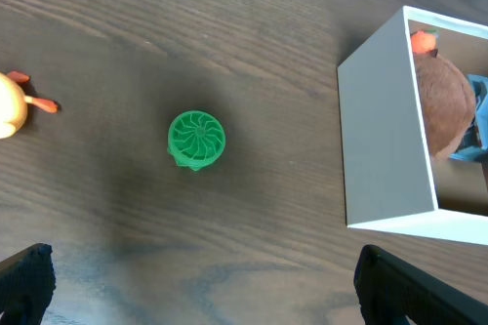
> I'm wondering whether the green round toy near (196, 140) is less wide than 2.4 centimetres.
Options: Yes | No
No
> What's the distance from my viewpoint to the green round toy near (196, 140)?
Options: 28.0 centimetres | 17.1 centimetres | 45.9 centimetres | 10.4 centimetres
28.0 centimetres
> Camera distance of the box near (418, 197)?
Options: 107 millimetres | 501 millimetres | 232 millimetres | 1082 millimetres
232 millimetres
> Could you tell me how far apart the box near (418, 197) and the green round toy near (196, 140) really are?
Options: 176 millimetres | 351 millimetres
176 millimetres
